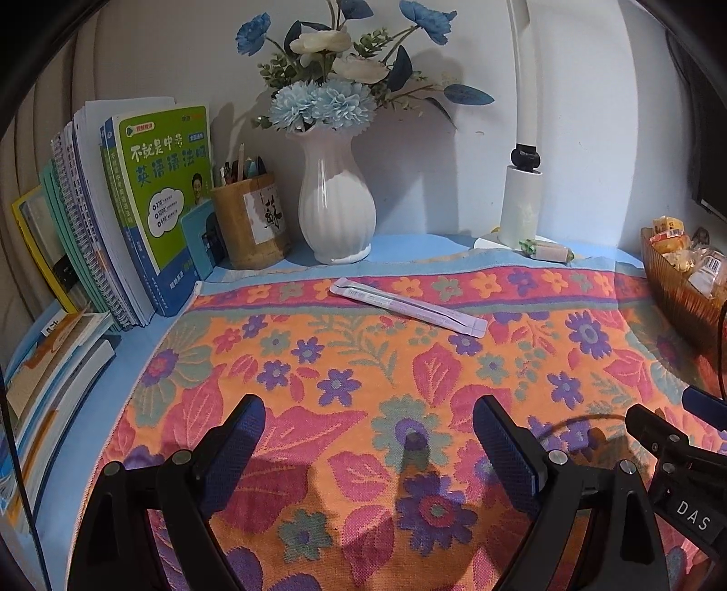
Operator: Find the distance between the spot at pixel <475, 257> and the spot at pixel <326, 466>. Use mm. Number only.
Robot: 239
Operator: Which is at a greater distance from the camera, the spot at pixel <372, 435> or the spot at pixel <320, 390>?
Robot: spot at pixel <320, 390>
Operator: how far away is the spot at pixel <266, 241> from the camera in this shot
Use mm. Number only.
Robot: 341
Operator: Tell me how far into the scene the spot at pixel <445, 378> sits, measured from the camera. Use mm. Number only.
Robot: 182
